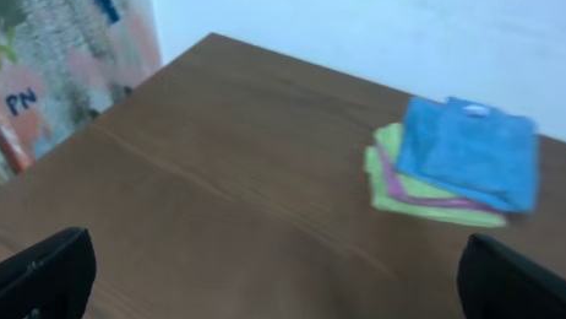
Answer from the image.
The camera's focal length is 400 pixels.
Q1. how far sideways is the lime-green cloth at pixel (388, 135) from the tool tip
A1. 15.0 centimetres to the right.

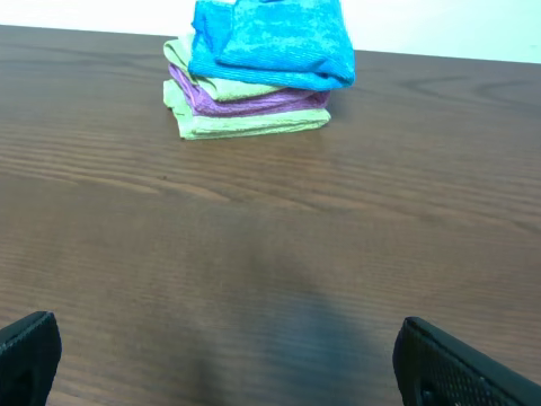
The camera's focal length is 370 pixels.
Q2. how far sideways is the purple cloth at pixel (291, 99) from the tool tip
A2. 6.5 centimetres to the right.

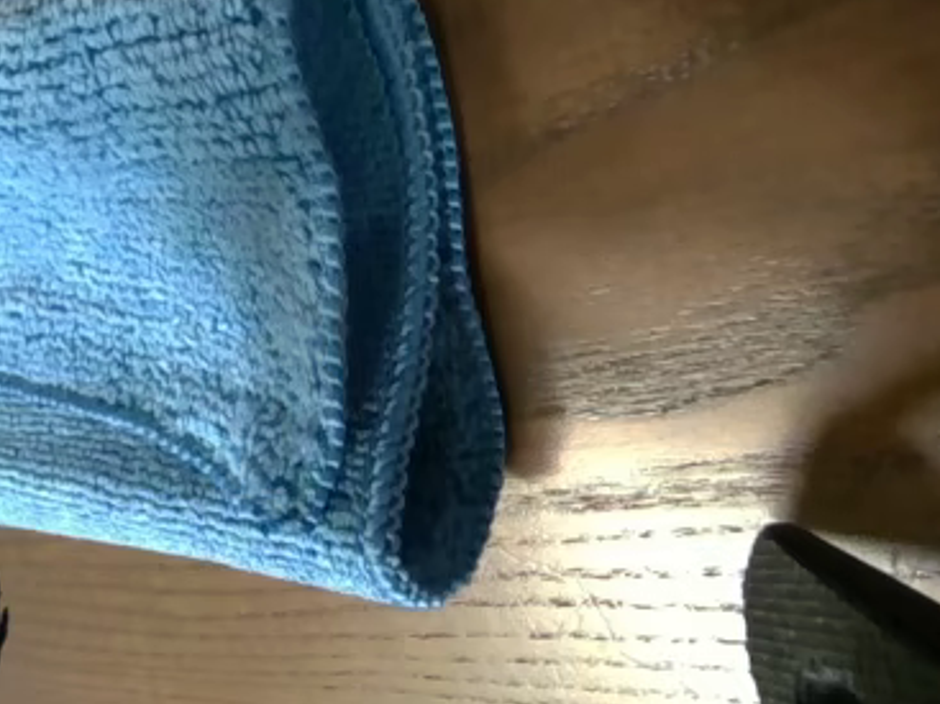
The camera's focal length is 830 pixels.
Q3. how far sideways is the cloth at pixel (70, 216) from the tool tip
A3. 4.7 centimetres to the left.

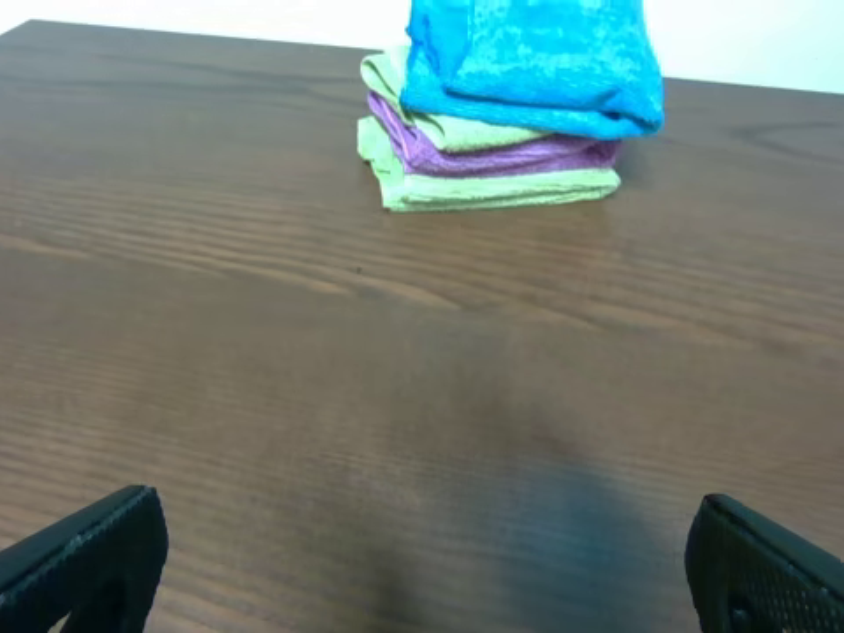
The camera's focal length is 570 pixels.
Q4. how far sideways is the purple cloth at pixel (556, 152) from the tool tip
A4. 8.4 centimetres to the right.

